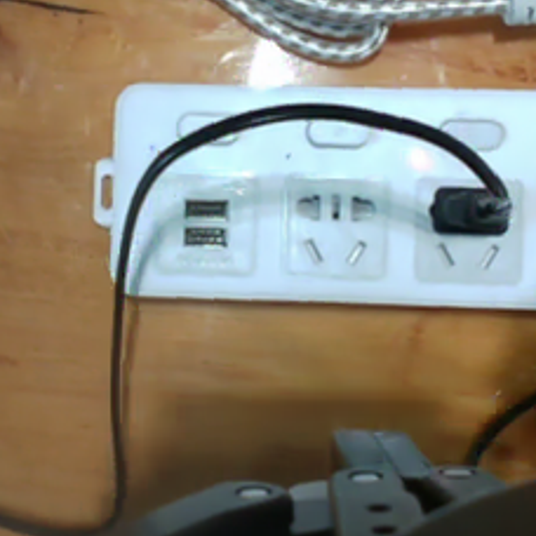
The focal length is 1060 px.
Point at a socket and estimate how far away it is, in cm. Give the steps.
Position in the image: (335, 208)
Endpoints: (288, 226), (387, 231)
Size in pixels = √((387 - 288)² + (231 - 226)²) = 99 px
Real size ≈ 3.2 cm
Depth = focal length × real size / size in pixels = 1060 × 3.2 / 99 = 34.3 cm
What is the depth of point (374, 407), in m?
0.371
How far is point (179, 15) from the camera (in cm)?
37.7
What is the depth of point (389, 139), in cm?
34.2
